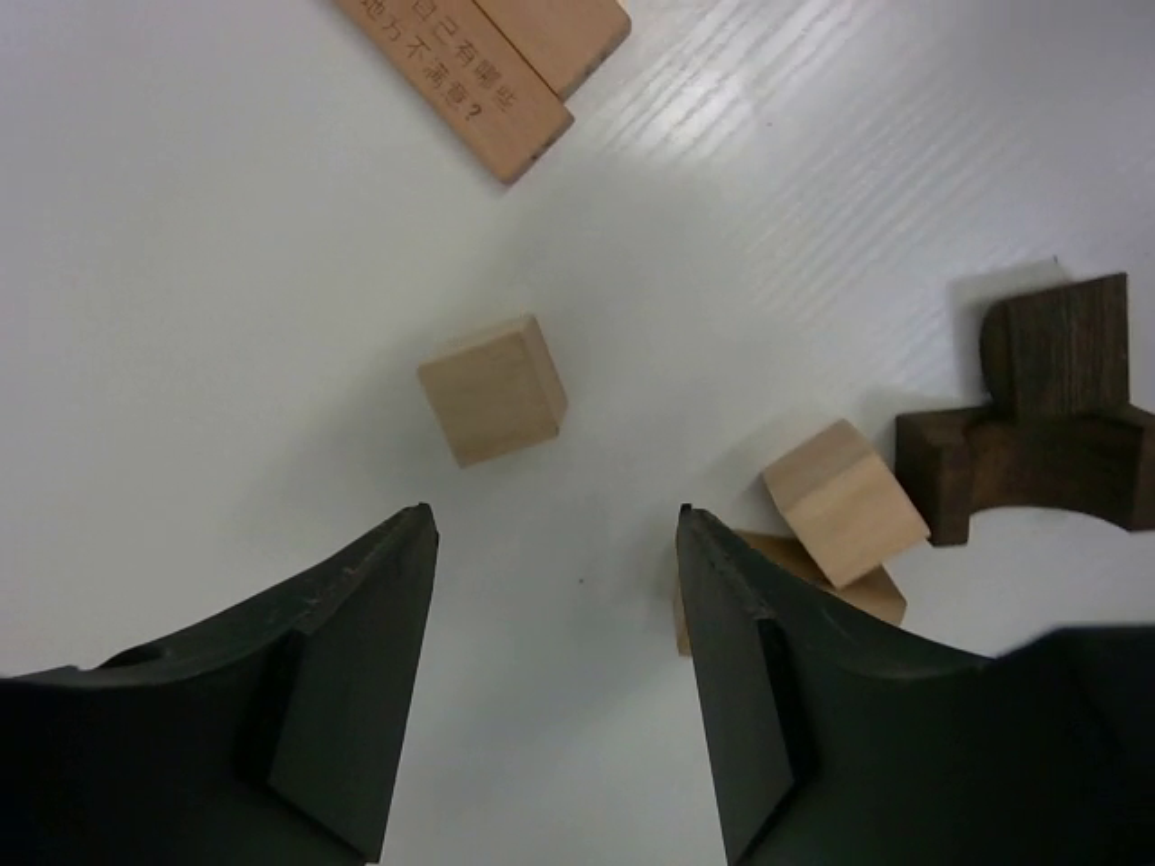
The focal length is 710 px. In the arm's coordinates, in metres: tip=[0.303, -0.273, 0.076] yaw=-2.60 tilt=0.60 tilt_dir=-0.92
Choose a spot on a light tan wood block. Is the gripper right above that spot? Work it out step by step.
Light tan wood block: at (495, 392)
Where the gripper would land: (578, 434)
Gap right in the image ≈ -0.019 m
Gap up in the image ≈ 0.019 m
Image right, in the arm's axes = (cos(yaw), sin(yaw)) = (cos(-2.60), sin(-2.60)) = (-0.857, -0.516)
Image up, in the arm's axes = (-sin(yaw), cos(yaw)) = (0.516, -0.857)
Move = gap right × image right + gap up × image up = -0.019 × (-0.857, -0.516) + 0.019 × (0.516, -0.857) = (0.026, -0.006) m
New position = tip + move = (0.303, -0.273) + (0.026, -0.006) = (0.329, -0.279) m
Length of the move = √(0.026² + (-0.006)²) = 0.027 m
Lined up (within 0.02 m)? 0.027 ≥ 0.02, so no
